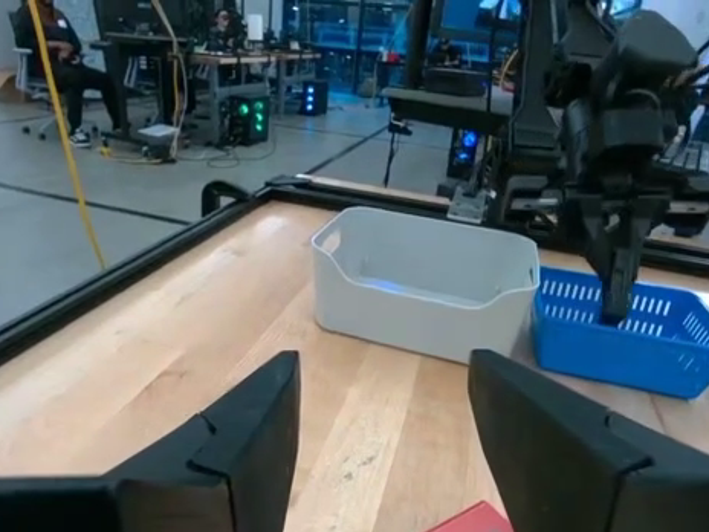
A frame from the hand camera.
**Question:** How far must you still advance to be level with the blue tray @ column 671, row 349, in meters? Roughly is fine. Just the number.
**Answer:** 0.24

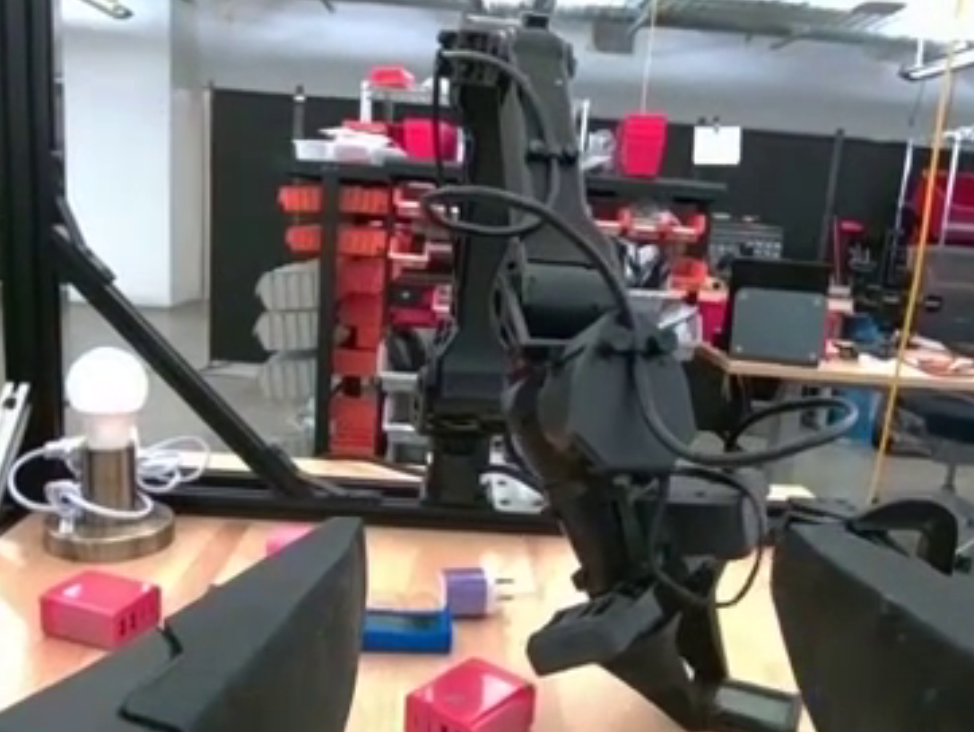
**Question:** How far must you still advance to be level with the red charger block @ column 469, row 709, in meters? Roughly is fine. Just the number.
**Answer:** 0.26

